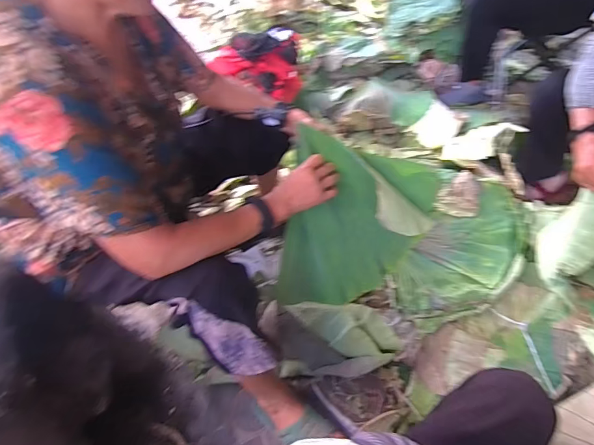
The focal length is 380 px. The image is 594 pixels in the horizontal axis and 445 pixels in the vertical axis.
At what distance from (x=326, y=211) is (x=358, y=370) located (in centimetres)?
33.0

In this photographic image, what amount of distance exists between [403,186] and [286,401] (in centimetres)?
51.2

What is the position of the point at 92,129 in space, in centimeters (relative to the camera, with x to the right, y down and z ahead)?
(-24.4, -11.4, 49.9)

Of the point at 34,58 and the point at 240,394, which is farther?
the point at 240,394

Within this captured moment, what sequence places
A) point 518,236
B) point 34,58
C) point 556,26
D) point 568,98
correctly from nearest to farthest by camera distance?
point 34,58 < point 568,98 < point 518,236 < point 556,26

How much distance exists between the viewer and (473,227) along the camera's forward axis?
971 millimetres

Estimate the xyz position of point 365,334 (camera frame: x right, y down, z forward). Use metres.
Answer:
(0.146, 0.232, 0.785)

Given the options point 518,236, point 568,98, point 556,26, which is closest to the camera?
point 568,98

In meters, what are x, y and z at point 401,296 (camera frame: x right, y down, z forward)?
(0.271, 0.189, 0.951)

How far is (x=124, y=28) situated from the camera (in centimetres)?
62.4

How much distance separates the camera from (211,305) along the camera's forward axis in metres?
0.588

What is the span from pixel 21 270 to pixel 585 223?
1075 mm

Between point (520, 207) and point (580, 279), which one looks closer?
point (580, 279)

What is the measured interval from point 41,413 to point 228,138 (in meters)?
0.623

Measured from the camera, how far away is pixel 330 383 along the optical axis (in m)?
0.882

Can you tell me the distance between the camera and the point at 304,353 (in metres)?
0.806

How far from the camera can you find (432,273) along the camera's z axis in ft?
3.089

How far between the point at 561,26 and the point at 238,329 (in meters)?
1.555

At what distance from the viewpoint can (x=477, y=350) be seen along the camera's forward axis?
0.819m

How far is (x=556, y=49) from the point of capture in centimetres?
161.3

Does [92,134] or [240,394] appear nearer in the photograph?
[92,134]

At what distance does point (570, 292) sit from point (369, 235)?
53.3 cm

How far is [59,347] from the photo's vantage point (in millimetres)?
658
